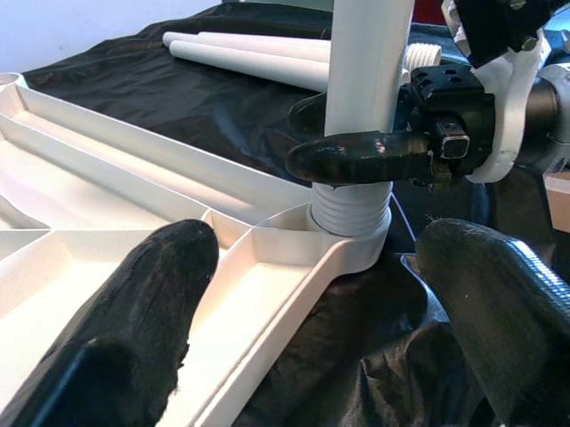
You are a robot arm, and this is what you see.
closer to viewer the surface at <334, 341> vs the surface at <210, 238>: surface at <210, 238>
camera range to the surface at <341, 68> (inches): 7
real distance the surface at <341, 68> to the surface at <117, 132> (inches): 10
